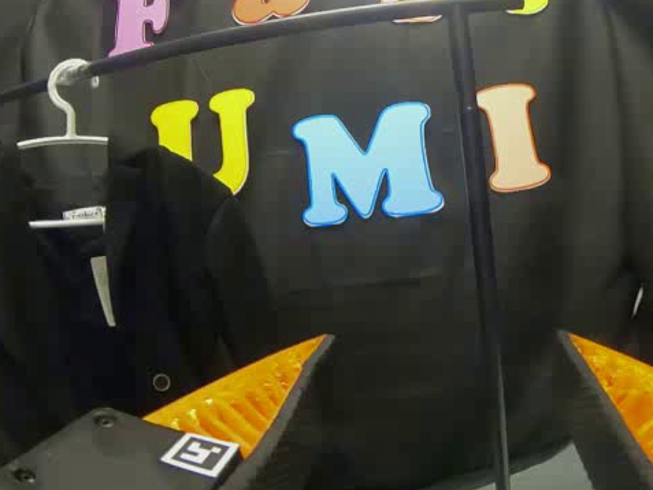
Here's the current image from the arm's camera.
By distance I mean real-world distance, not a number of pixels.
Determine the distance from the point at column 482, row 478 to the point at column 410, row 285. Looks like 85.2cm.
Estimate the camera's range to the point at column 525, row 371. Looks like 109.1cm.
The point at column 375, row 149 and the point at column 544, row 0: distance? About 66.1cm apart.
What's the depth of the point at column 375, row 149 in this frame? That's 101.8cm.
If I'm looking through this camera, how far away is the point at column 219, row 367? Approximately 50.8cm.
Distance of the point at column 635, row 97 from the lens? Close to 74.1cm.
Can you measure the point at column 525, row 371 to the point at column 219, row 367? It comes to 91.3cm.
Find how much deeper the point at column 482, row 478 is than the point at column 544, row 0 in this image. Around 33.2cm deeper.
